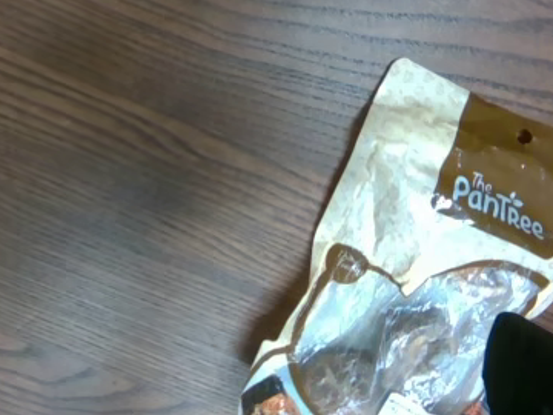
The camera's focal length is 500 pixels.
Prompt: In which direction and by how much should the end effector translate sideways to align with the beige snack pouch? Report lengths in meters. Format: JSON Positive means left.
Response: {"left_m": -0.130}

